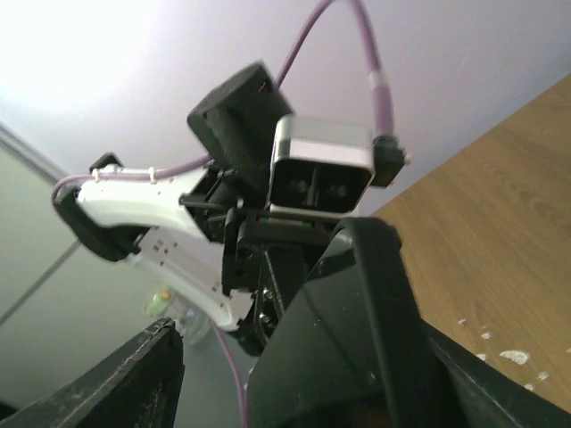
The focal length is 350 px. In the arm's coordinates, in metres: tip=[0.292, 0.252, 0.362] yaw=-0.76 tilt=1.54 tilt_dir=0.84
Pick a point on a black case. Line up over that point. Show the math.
Black case: at (357, 339)
Spot straight below the gripper: below the picture
Gap right in the picture ≈ 0.021 m
Gap up in the picture ≈ -0.015 m (as if seen from straight overhead; perspective puts the point's pixel above the landing spot)
Picture right, in the arm's axes = (cos(yaw), sin(yaw)) = (cos(-0.76), sin(-0.76)) = (0.725, -0.689)
Picture up, in the arm's axes = (-sin(yaw), cos(yaw)) = (0.689, 0.725)
Move = gap right × picture right + gap up × picture up = 0.021 × (0.725, -0.689) + (-0.015) × (0.689, 0.725) = (0.005, -0.025) m
Goal = tip + move = (0.292, 0.252) + (0.005, -0.025) = (0.297, 0.227) m
Distance to move = √(0.005² + (-0.025)²) = 0.025 m
Already lined up (within 0.02 m)? 0.025 ≥ 0.02, so no
